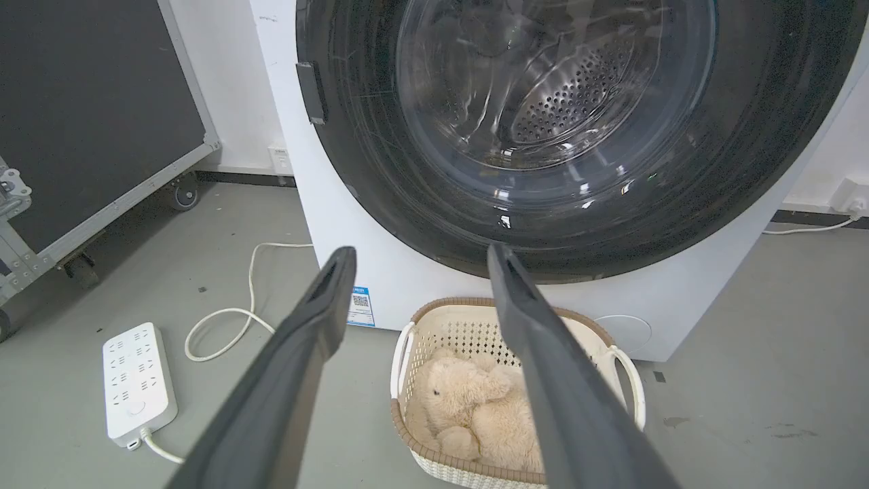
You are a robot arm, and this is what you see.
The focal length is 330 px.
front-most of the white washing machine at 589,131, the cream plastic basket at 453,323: the white washing machine
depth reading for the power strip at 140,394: 546 mm
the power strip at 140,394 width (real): 111 mm
